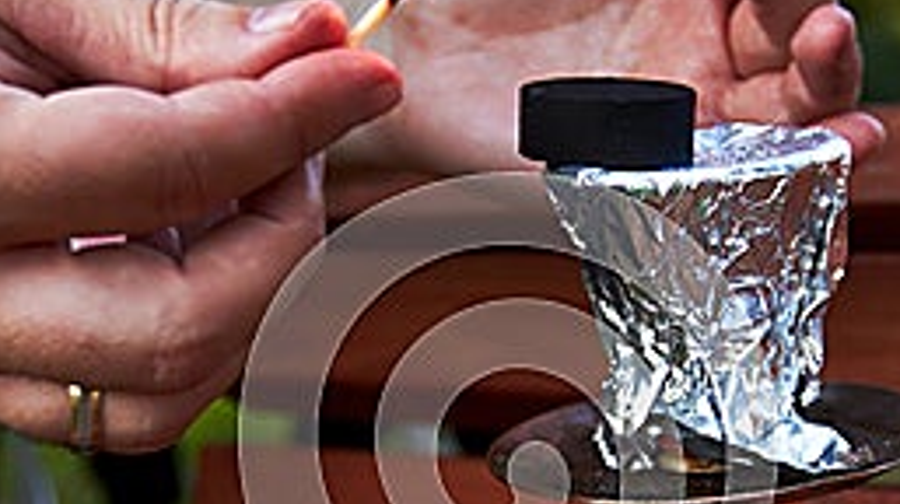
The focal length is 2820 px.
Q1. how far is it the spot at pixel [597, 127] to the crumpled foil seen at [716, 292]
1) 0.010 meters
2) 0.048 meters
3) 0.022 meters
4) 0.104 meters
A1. 2) 0.048 meters

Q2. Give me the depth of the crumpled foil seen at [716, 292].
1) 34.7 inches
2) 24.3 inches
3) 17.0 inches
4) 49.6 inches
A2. 2) 24.3 inches

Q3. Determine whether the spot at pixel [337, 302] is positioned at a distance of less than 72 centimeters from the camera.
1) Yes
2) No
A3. 2) No

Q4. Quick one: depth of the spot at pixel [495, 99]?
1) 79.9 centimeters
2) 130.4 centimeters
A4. 1) 79.9 centimeters

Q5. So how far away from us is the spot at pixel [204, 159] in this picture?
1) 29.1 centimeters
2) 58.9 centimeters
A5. 2) 58.9 centimeters

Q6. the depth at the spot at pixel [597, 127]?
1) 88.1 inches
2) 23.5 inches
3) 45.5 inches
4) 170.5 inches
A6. 2) 23.5 inches

